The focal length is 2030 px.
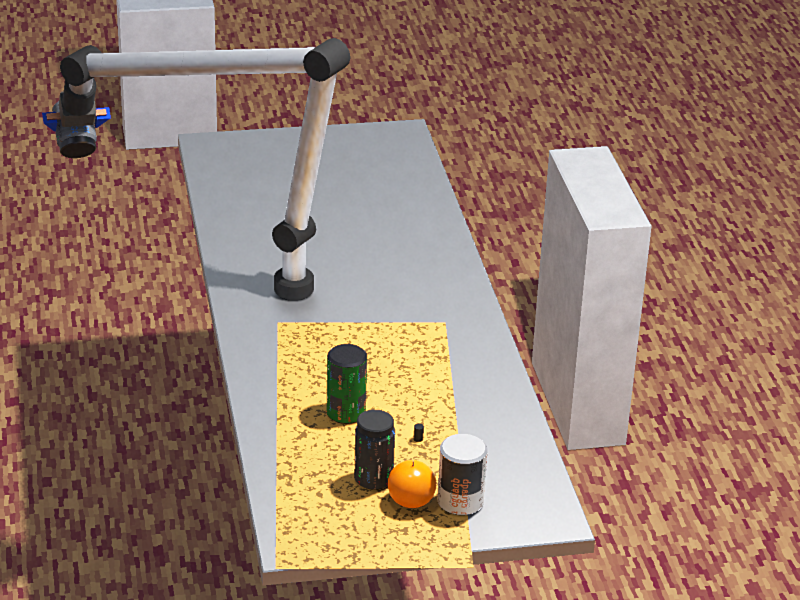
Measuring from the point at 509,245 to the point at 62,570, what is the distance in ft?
5.496

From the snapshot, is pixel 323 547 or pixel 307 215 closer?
pixel 323 547

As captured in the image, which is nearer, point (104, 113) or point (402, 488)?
point (402, 488)

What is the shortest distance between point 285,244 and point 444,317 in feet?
1.028

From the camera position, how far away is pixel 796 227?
552.1 centimetres

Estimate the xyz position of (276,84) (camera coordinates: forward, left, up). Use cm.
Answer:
(612.4, 37.3, 65.2)

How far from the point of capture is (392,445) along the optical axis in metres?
3.180

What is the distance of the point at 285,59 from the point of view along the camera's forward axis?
3401 mm

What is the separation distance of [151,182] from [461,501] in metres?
2.664

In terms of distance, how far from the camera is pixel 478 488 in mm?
3147

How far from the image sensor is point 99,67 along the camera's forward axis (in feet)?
11.691

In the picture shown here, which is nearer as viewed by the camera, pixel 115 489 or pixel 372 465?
pixel 372 465

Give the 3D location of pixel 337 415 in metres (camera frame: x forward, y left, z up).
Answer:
(3.347, 0.103, -0.191)

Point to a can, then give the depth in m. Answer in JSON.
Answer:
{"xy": [346, 383], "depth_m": 3.307}

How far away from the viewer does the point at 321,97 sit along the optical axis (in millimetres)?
3414

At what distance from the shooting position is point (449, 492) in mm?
3146

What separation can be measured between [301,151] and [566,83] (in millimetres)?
2813

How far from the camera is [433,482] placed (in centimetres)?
315.6
